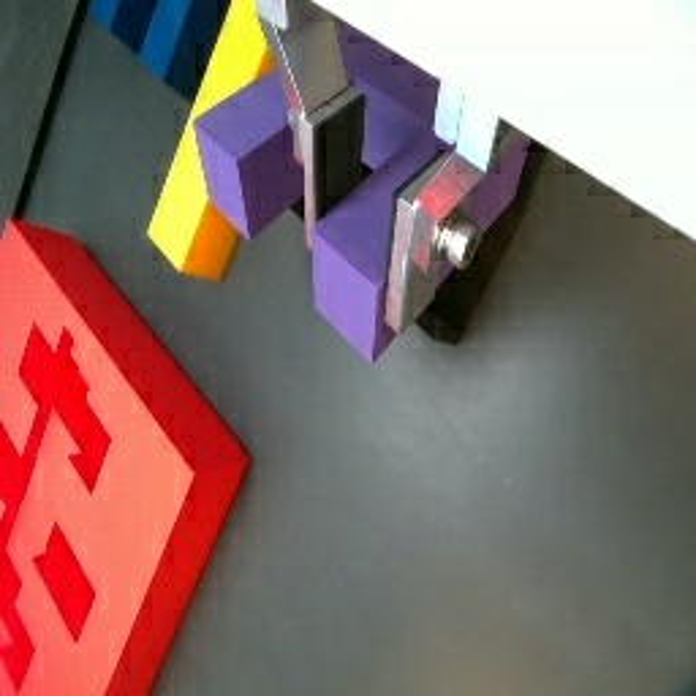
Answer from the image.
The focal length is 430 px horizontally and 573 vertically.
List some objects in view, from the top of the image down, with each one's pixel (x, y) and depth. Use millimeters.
blue block: [180, 39]; 283 mm
yellow block: [186, 224]; 263 mm
red board: [120, 482]; 258 mm

